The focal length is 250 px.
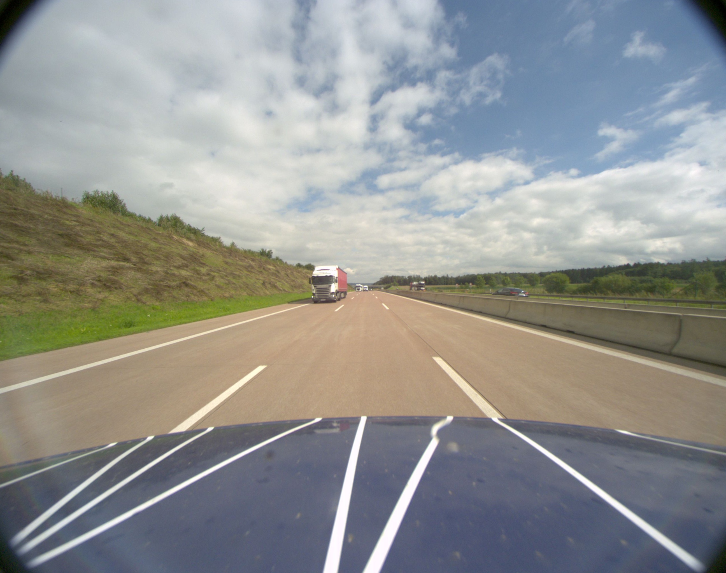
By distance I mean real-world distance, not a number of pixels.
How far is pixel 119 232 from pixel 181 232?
13433 mm

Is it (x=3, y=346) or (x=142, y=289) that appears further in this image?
(x=142, y=289)

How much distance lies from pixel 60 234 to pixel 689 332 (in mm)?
30051

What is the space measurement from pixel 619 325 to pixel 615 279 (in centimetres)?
8846

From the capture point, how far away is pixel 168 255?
26.5 meters

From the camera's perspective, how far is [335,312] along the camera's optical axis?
17131 millimetres

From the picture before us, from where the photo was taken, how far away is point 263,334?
9.64m

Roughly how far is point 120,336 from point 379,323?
9945 millimetres

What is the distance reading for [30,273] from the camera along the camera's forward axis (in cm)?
1249

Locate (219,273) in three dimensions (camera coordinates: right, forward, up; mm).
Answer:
(-17587, 30881, 1949)

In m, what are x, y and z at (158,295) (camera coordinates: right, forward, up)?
(-14.42, 17.86, -0.46)

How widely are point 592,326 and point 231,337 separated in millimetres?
11197

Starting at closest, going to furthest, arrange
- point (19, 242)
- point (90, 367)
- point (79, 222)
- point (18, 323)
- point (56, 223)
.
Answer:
point (90, 367) < point (18, 323) < point (19, 242) < point (56, 223) < point (79, 222)

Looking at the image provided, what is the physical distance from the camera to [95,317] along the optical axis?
1259cm

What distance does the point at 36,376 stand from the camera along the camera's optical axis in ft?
17.7

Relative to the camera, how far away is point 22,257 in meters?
13.4

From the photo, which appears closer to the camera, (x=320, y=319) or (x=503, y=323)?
(x=503, y=323)

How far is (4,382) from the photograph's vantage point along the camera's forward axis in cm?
512

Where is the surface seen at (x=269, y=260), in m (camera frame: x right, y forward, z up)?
(-25.74, 69.37, 7.99)

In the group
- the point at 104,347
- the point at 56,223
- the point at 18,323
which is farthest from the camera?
the point at 56,223

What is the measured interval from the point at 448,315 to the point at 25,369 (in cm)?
1435

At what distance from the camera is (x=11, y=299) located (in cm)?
1070

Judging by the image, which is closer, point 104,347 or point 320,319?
point 104,347
